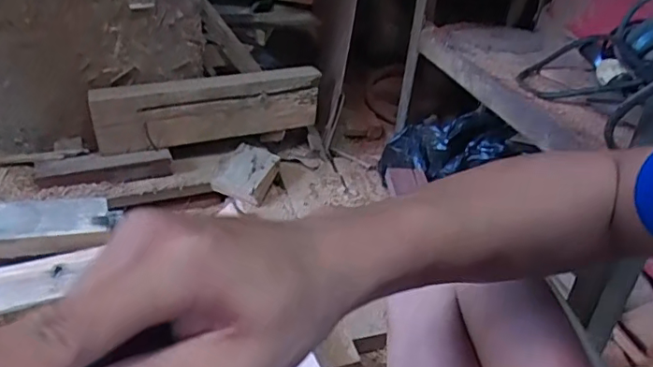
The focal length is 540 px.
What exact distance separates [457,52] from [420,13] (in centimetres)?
15.0

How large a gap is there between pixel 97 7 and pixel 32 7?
9.3cm

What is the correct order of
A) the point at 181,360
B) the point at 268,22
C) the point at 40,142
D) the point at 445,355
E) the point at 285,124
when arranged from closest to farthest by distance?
the point at 181,360
the point at 445,355
the point at 40,142
the point at 285,124
the point at 268,22

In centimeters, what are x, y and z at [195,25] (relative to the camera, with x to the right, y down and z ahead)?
(-22.8, -27.5, 94.3)

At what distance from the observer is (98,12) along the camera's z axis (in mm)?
865

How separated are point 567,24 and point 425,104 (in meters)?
0.313

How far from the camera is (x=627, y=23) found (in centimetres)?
76.3

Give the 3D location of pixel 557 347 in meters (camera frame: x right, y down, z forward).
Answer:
(0.184, 0.131, 0.431)

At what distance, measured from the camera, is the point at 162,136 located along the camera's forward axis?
968 mm

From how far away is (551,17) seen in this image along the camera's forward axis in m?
1.007

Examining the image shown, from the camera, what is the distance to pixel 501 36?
97.5 cm

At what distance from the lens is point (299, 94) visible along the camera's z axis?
1038 mm

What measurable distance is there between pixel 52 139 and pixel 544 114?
0.803 m

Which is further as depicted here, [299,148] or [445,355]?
[299,148]

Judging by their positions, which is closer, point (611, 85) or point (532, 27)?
point (611, 85)

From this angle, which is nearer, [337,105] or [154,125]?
[154,125]

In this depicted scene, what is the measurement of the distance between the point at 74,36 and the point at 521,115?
69.2 centimetres

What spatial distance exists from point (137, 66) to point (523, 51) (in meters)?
0.672

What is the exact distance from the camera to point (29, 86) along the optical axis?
2.906 feet

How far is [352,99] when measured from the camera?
3.834 ft

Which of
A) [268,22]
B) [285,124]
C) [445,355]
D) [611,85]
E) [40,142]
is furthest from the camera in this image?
[268,22]

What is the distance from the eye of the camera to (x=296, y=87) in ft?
3.354

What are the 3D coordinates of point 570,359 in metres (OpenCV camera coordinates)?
(0.195, 0.140, 0.431)
